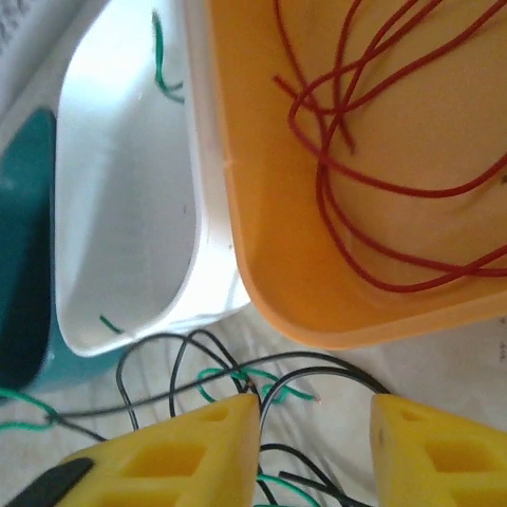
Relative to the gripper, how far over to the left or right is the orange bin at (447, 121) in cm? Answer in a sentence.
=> Lining my fingers up with the orange bin takes a sideways move of 6.1 centimetres right.
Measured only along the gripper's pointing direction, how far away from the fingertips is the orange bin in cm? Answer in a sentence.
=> The approach depth from the fingertips to the orange bin is about 12.8 centimetres.
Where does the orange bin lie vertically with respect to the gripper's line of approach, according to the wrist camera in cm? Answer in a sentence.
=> Measured in the wrist cam image, the orange bin's vertical distance from the end effector's aim line is 4.6 centimetres up.
